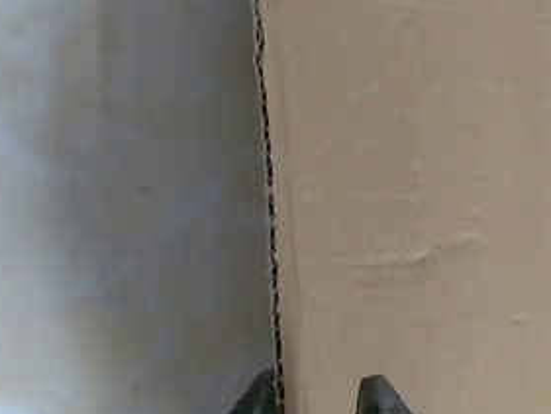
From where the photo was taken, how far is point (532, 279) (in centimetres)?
22.5

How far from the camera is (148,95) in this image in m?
0.19

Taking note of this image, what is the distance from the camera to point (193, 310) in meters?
0.20

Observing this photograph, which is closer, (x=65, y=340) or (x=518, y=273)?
(x=65, y=340)

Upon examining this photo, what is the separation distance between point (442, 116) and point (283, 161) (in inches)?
2.09

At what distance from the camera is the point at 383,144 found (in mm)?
204

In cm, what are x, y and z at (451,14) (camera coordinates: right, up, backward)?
(5.0, 5.4, -22.0)

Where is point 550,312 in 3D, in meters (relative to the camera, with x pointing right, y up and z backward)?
(0.084, -0.032, -0.227)

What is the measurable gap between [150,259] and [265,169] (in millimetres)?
40

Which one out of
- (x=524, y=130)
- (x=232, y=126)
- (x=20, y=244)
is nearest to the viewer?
(x=20, y=244)

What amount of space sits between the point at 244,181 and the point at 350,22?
0.05 meters

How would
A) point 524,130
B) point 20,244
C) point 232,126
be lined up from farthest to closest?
point 524,130 > point 232,126 > point 20,244

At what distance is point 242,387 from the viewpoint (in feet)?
0.71

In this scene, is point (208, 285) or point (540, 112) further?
point (540, 112)

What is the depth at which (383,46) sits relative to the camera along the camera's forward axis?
0.21 m

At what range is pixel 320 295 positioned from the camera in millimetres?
189

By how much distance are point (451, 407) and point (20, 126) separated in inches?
5.13

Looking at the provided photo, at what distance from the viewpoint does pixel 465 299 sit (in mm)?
211

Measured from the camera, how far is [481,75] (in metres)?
0.22

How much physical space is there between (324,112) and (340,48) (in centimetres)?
1.8

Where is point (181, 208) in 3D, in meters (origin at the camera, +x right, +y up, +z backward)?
(-0.024, -0.001, -0.200)

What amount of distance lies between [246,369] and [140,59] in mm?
88

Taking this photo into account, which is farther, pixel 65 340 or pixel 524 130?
pixel 524 130
